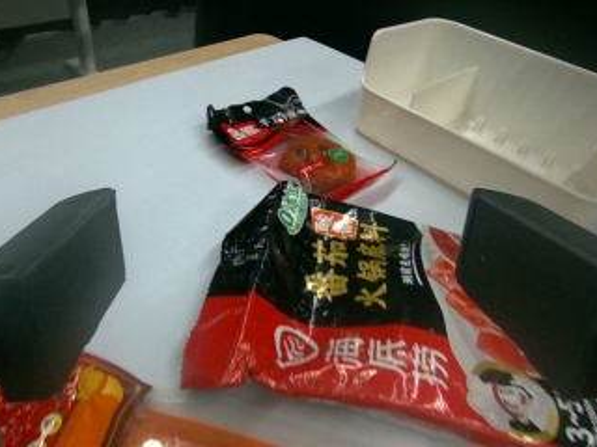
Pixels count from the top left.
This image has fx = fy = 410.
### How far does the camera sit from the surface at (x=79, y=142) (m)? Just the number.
0.319

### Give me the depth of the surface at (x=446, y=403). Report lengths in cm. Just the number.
18.5

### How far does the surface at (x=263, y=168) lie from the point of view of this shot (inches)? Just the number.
13.1

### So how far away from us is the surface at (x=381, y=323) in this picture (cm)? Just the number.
21.4

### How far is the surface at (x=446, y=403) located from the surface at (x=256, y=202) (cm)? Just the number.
18.6

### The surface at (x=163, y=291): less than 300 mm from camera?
yes

